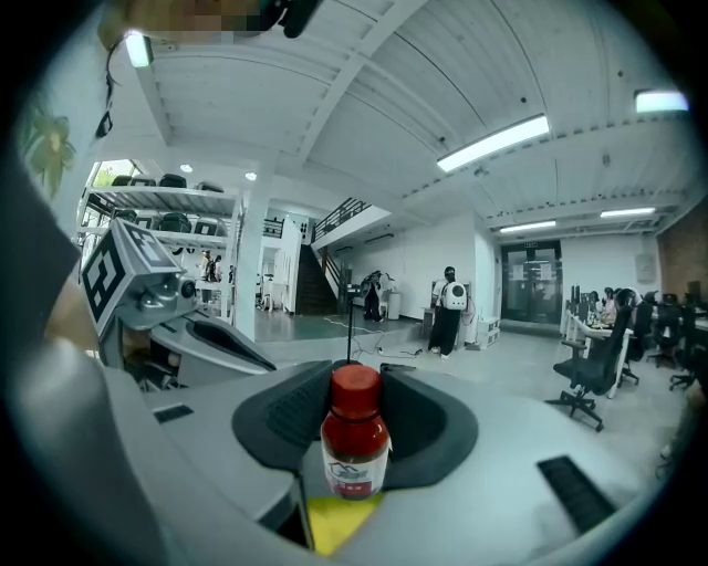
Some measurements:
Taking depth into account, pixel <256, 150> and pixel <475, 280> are 444 cm apart.
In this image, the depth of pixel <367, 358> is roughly 245 cm.
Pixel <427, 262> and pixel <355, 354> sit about 284 cm from each other.
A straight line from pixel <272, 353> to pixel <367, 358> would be 141 cm long.
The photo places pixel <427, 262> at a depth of 400 cm.
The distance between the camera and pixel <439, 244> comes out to 376 cm.
